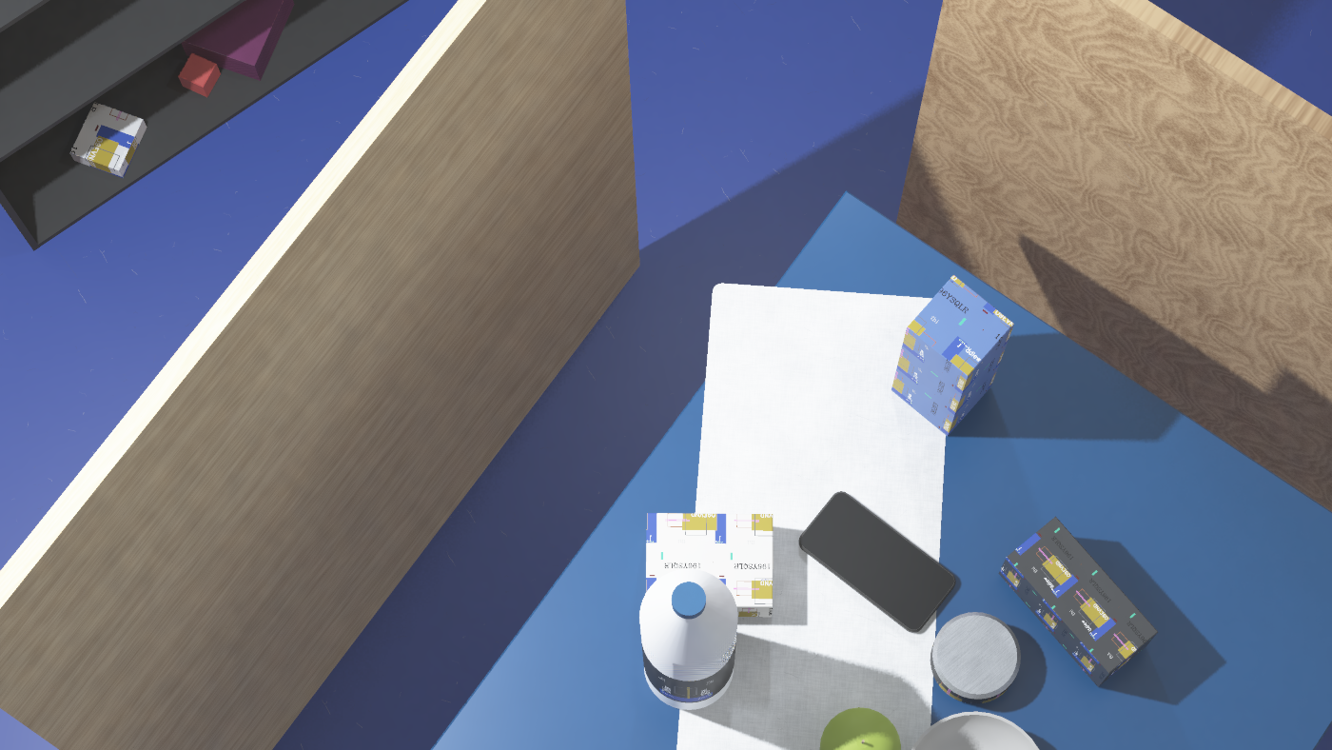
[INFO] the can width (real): 0.3ft.
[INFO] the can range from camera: 8.6ft.
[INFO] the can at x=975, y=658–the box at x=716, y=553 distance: 0.9ft.
